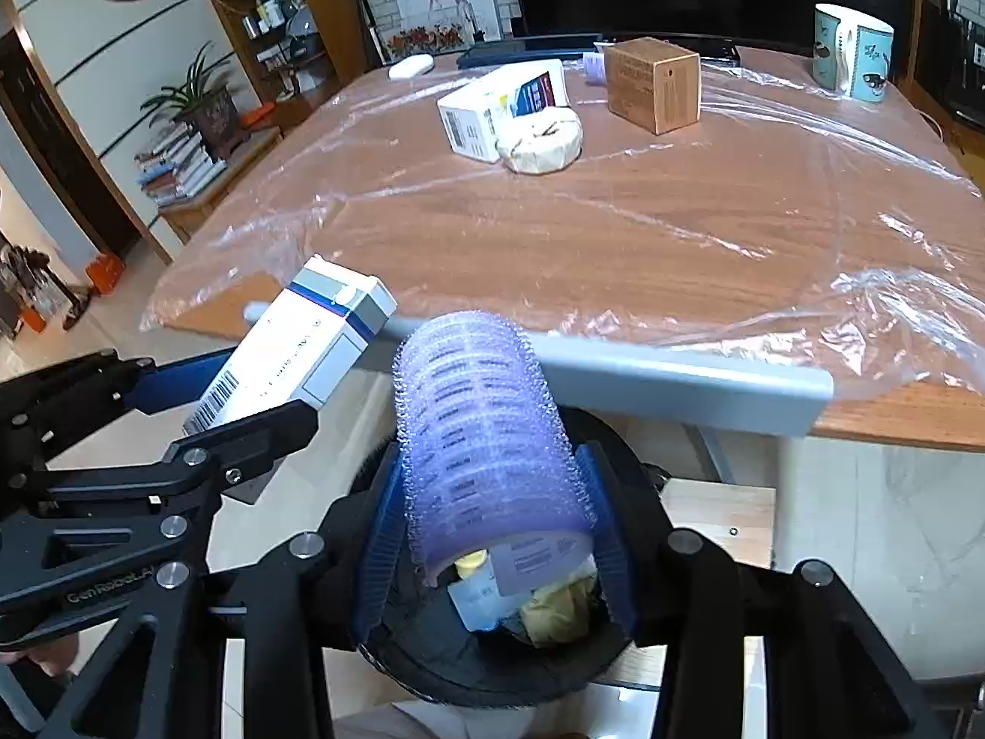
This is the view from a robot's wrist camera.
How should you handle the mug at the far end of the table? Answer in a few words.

Grip firmly and keep it upright.

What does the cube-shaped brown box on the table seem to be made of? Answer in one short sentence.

It seems to be made of cardboard.

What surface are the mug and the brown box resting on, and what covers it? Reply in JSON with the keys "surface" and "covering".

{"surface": "wooden table", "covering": "clear plastic sheet"}

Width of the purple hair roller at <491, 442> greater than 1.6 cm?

Yes.

